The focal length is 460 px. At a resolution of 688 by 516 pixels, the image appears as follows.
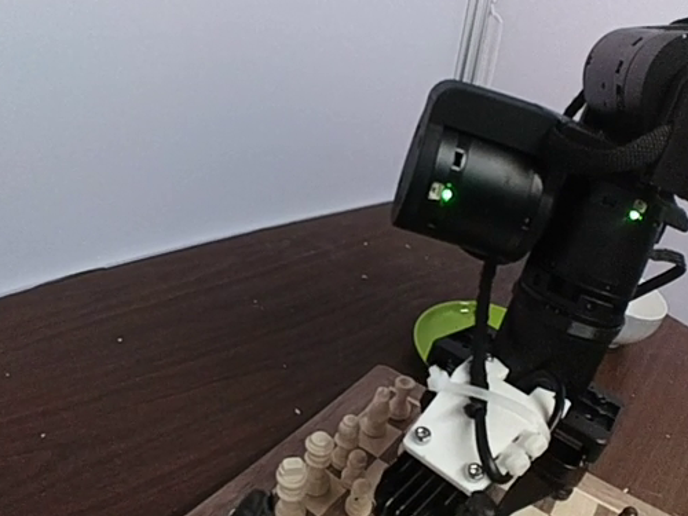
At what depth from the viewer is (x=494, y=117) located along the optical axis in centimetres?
17.0

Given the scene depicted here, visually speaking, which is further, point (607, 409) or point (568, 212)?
point (607, 409)

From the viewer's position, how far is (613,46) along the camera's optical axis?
0.17 meters

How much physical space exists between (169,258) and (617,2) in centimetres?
74.2

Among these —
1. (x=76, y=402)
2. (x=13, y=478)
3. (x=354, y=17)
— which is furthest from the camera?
(x=354, y=17)

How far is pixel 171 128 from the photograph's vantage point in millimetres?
501

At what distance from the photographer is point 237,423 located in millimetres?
326

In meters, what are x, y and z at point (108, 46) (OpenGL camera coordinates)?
(-0.248, 0.222, -0.410)

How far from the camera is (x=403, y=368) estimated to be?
0.41m

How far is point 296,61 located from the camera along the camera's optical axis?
571mm

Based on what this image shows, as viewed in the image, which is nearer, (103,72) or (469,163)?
(469,163)

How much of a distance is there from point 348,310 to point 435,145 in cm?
32.1

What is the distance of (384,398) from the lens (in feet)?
0.94

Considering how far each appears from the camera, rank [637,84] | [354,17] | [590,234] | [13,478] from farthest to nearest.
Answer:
1. [354,17]
2. [13,478]
3. [590,234]
4. [637,84]

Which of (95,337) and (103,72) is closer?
(95,337)

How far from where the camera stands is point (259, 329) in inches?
16.86

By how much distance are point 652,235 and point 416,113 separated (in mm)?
639

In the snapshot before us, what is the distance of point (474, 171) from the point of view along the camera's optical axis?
0.17m

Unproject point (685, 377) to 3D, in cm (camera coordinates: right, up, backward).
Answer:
(39.7, -13.7, -42.5)

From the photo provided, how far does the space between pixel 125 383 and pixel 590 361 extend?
1.096ft

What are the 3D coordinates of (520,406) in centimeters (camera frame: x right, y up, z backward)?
(6.8, -5.7, -16.3)

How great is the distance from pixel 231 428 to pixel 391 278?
284 mm

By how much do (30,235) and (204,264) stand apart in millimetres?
207
